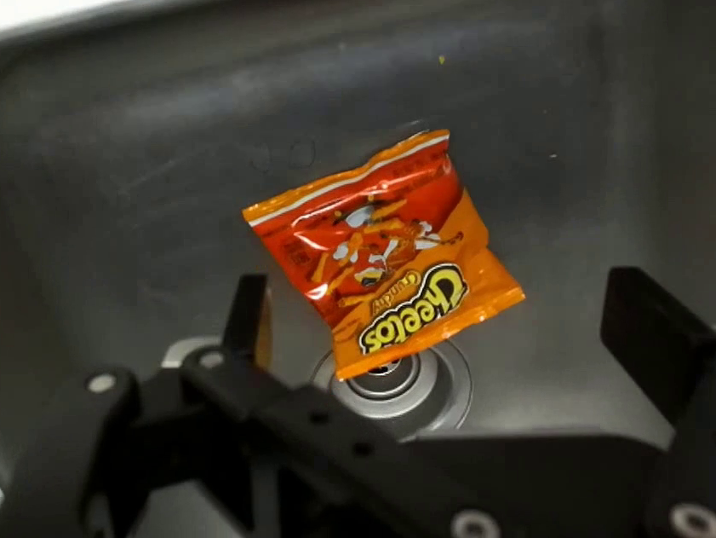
- depth of the snack packet at (372,234)
In centimeters, please. Answer in a sentence.
- The estimated depth of the snack packet at (372,234) from the camera is 34.2 cm.
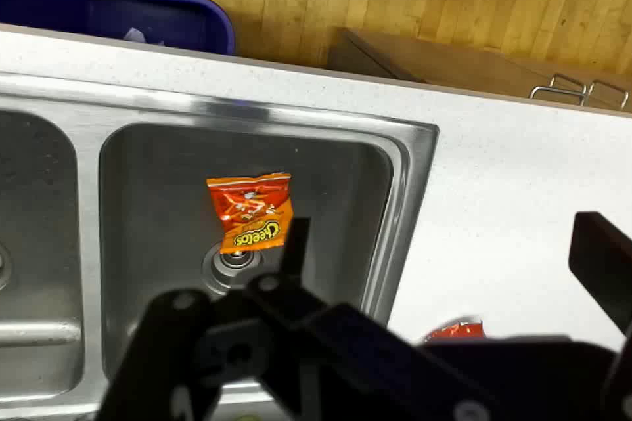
- depth of the snack packet at (252,205)
In centimeters, please. Answer in a sentence.
- The estimated depth of the snack packet at (252,205) from the camera is 74.8 cm.
